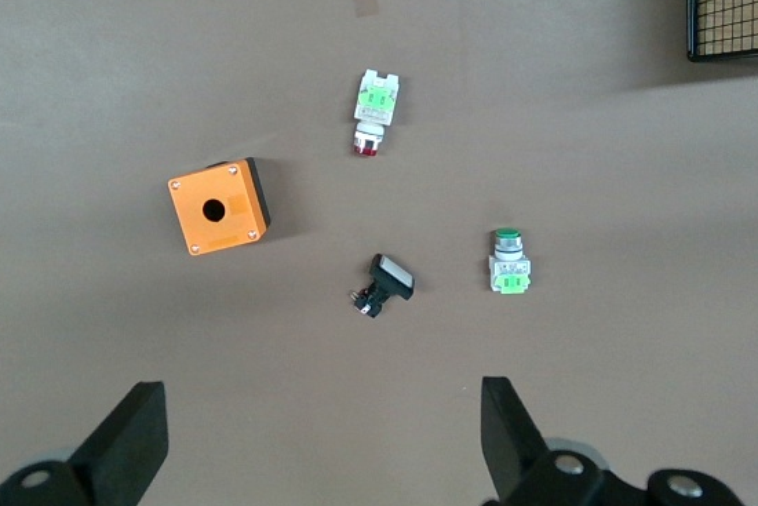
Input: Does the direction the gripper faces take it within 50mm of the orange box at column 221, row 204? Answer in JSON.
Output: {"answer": false}
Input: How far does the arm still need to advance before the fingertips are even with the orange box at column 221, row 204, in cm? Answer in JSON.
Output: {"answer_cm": 35.5}
